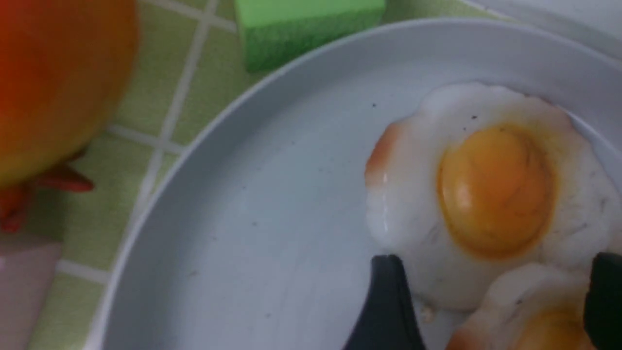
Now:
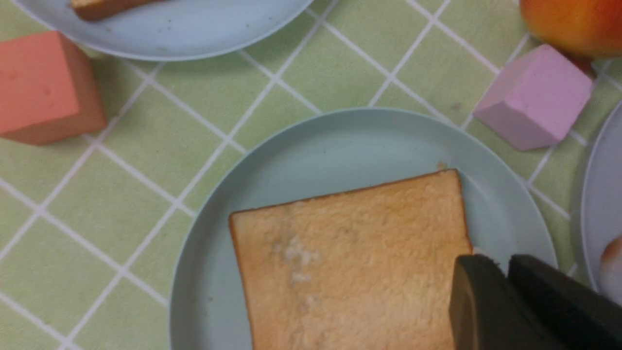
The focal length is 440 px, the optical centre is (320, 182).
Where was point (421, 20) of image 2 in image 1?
out of view
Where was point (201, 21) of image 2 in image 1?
out of view
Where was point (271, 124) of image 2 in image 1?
out of view
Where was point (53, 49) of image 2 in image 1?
out of view
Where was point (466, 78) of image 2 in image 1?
out of view
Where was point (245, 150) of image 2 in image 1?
out of view
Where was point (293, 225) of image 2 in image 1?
out of view
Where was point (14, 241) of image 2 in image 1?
out of view
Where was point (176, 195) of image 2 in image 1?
out of view
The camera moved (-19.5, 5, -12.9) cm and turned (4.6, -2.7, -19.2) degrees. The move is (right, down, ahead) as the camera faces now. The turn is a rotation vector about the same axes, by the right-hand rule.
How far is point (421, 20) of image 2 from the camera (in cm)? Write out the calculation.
In image 1: out of view, so can't triangulate
Depth ≈ 24.3 cm
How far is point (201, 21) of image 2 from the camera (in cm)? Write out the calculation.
In image 1: out of view, so can't triangulate
Depth ≈ 22.3 cm
